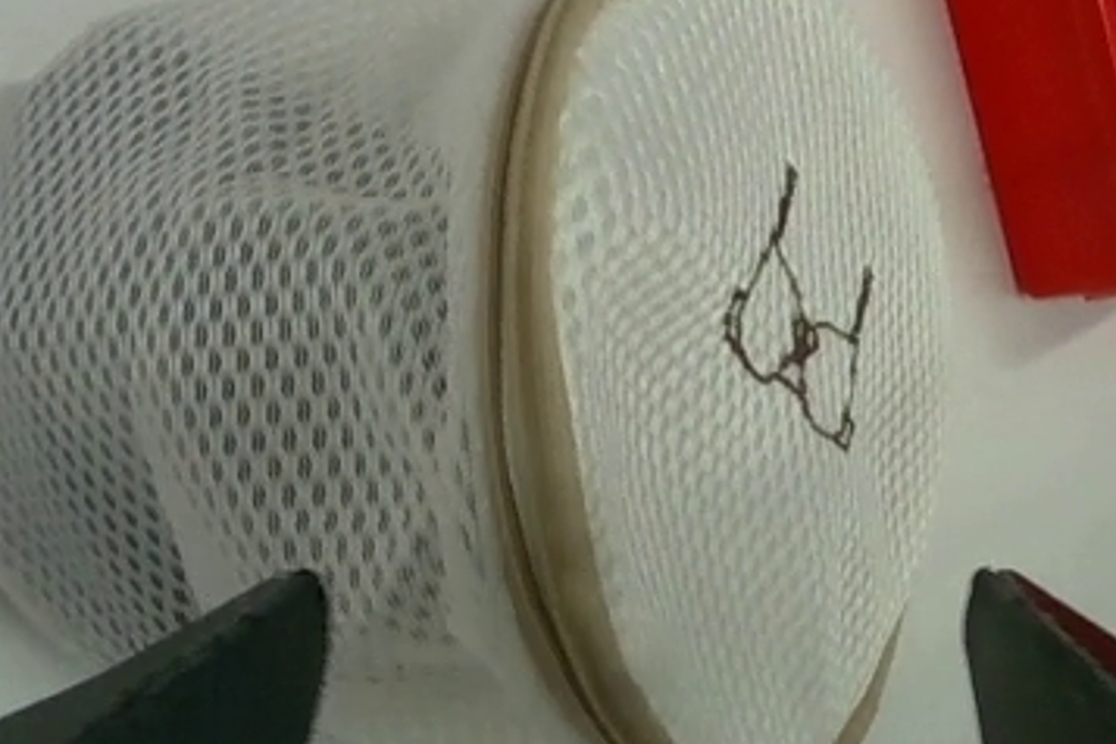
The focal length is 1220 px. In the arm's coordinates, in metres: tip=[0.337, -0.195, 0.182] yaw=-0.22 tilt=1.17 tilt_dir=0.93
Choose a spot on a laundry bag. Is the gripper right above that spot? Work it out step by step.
Laundry bag: pixel (504, 301)
Where the gripper would land: (546, 582)
Error right in the image ~ -0.011 m
Error up in the image ~ 0.036 m
Image right, in the arm's axes = (cos(yaw), sin(yaw)) = (cos(-0.22), sin(-0.22)) = (0.976, -0.218)
Image up, in the arm's axes = (-sin(yaw), cos(yaw)) = (0.218, 0.976)
Move = error right * image right + error up * image up = -0.011 * (0.976, -0.218) + 0.036 * (0.218, 0.976) = (-0.003, 0.038) m
New position = tip + move = (0.337, -0.195) + (-0.003, 0.038) = (0.334, -0.157) m
Length of the move = sqrt((-0.003)**2 + 0.038**2) = 0.038 m
Lined up (within 0.02 m)? 0.038 >= 0.02, so no
